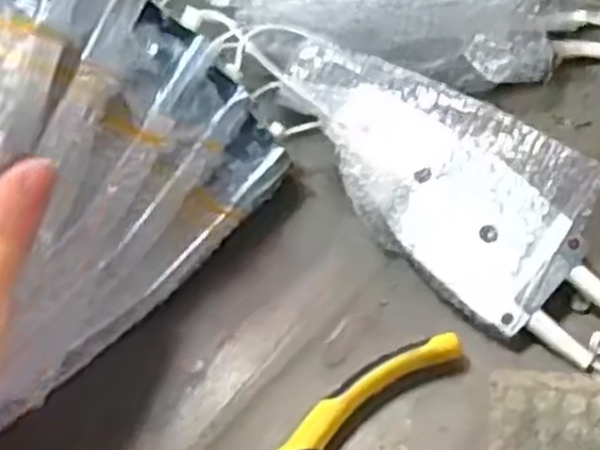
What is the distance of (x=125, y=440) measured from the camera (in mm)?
373

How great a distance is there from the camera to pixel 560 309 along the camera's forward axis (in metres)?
0.365

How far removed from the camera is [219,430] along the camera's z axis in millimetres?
368

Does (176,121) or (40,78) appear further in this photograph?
(176,121)

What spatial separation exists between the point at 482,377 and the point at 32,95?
0.205 meters

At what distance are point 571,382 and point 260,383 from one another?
0.445ft

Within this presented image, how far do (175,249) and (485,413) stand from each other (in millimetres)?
157

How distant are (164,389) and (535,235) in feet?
0.564

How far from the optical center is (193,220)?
39.8cm

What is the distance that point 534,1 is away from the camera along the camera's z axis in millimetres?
401

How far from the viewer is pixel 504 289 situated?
35.5 centimetres

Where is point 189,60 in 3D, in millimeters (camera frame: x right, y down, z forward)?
(-41, -68, 358)

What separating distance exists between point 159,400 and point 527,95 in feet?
0.766

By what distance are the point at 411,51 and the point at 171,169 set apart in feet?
0.439

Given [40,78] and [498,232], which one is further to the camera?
[498,232]

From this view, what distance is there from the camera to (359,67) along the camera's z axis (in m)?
0.388

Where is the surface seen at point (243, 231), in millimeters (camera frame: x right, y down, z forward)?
(-23, 3, 417)

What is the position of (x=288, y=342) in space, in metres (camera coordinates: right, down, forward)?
(-0.002, 0.052, 0.380)

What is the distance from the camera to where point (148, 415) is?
37.6 cm

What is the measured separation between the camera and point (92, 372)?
388 millimetres
